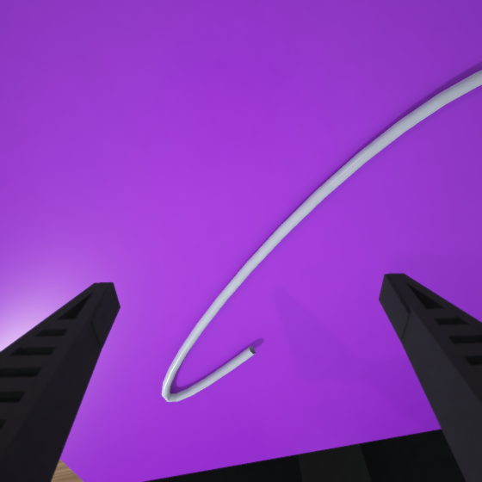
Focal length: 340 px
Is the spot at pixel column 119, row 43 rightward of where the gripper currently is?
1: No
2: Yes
1
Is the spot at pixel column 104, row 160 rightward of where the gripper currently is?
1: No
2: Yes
1
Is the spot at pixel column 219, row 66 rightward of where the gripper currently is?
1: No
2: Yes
1
